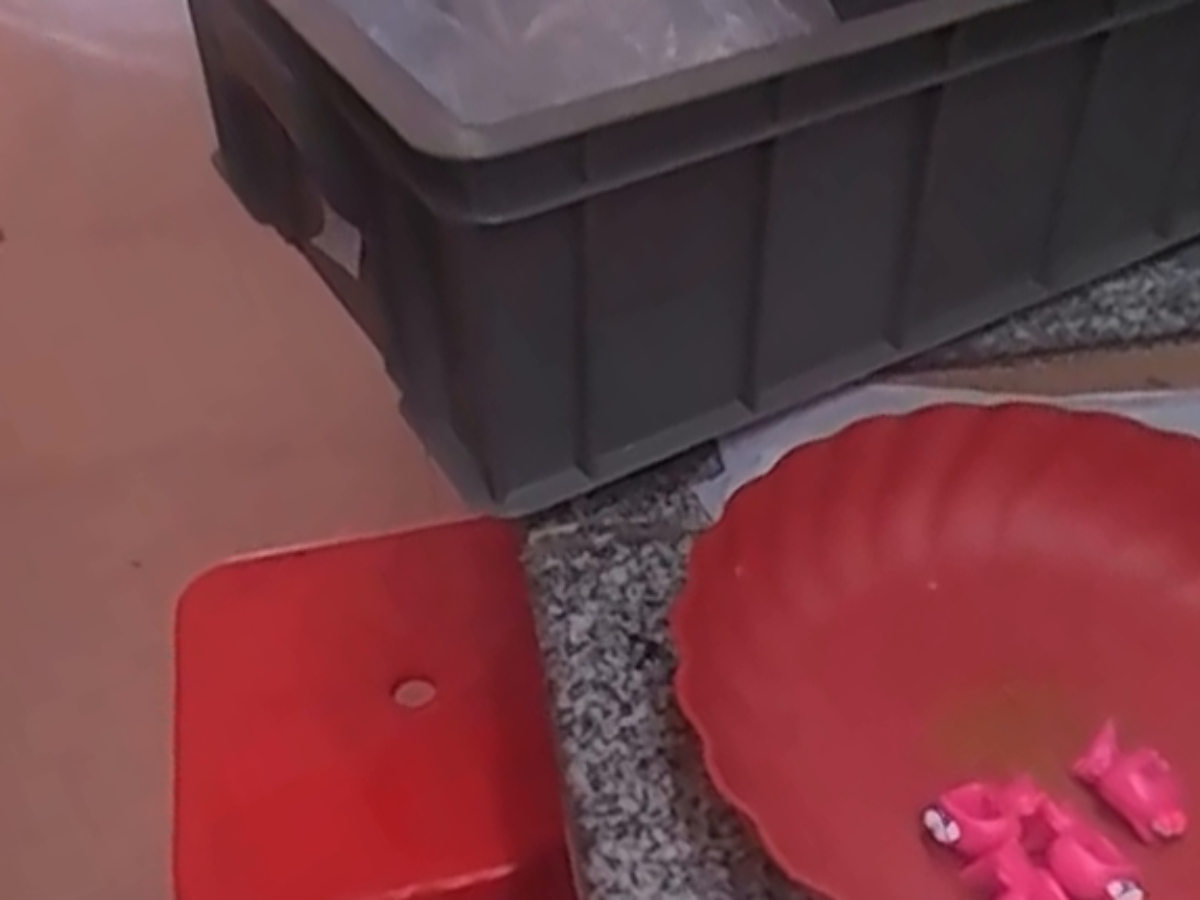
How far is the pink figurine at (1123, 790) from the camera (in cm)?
43.1
